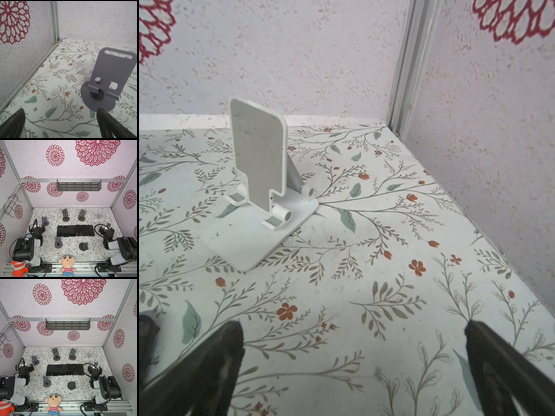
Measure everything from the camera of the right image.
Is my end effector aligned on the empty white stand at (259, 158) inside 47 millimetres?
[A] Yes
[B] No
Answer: B
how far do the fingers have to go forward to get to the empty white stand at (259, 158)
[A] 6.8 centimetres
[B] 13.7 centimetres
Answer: B
